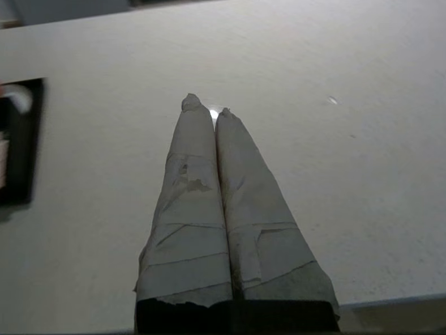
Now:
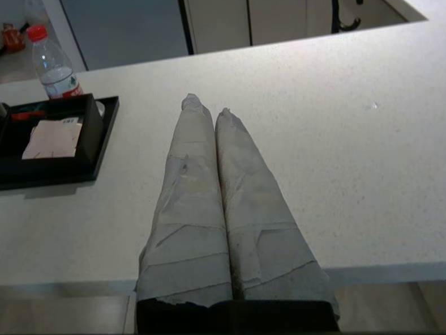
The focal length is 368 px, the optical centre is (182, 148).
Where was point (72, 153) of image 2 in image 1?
[0, 183]
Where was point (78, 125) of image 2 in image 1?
[3, 144]
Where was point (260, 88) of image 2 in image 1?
[210, 69]
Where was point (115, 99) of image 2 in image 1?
[41, 81]
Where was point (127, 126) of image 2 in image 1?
[60, 122]
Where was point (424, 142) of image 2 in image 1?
[378, 152]
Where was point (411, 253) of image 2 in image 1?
[360, 289]
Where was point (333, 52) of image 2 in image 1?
[289, 19]
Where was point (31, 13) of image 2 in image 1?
out of view
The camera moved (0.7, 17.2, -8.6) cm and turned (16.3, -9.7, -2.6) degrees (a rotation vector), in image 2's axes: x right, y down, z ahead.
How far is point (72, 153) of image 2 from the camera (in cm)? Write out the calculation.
Match in image 1: (0, 183)
Lens distortion: small
With the camera's turn undone = (0, 183) rotated by (-16.3, 9.7, 2.6) degrees = (60, 281)
Parallax in y = 281 − 153 = 128 px
Pixels from centre = 281 − 148 = 133 px
Depth = (focal length × move down − pixels from centre × move ahead) ÷ parallax = (368 × 17.2 − 133 × (-8.6)) ÷ 128 = (6329.6 − (-1143.8)) ÷ 128 = 7473.4 ÷ 128 = 58.4 cm
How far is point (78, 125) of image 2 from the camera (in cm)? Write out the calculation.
Match in image 1: (3, 144)
Lens distortion: small
With the camera's turn undone = (3, 144) rotated by (-16.3, 9.7, 2.6) degrees = (68, 242)
Parallax in y = 242 − 125 = 117 px
Pixels from centre = 242 − 148 = 94 px
Depth = (focal length × move down − pixels from centre × move ahead) ÷ parallax = (368 × 17.2 − 94 × (-8.6)) ÷ 117 = (6329.6 − (-808.4)) ÷ 117 = 7138 ÷ 117 = 61.0 cm
